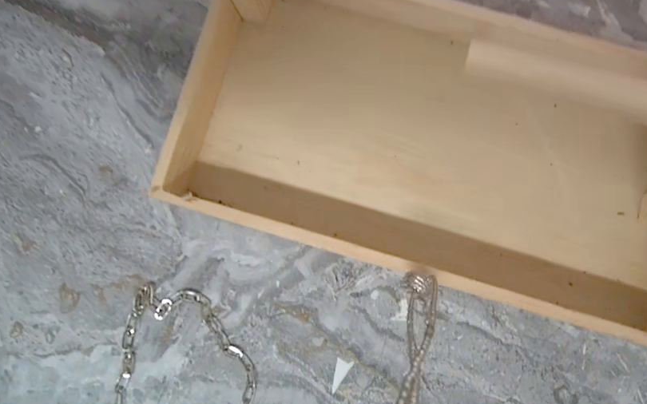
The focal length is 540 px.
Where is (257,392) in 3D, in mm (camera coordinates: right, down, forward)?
(-36, 103, 330)

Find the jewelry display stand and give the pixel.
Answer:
[406, 140]

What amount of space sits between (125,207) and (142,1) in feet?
0.423

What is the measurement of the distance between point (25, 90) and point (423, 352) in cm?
29.8

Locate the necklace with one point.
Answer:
(412, 363)

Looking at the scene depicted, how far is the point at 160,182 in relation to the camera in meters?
0.314

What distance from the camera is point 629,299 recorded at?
302mm

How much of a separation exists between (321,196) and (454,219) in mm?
84

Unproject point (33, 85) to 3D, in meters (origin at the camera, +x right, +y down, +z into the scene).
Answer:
(-0.185, -0.072, 0.374)

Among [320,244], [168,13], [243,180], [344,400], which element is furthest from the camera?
[168,13]

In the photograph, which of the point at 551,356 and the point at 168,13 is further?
the point at 168,13

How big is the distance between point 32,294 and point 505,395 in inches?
11.42

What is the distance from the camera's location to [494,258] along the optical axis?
12.46 inches

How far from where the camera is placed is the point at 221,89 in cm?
35.3

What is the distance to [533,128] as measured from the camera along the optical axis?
1.056 feet

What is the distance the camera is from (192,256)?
1.133 ft

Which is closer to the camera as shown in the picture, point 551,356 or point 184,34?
point 551,356

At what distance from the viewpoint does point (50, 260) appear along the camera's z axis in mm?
357

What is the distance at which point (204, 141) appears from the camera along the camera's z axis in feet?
1.150
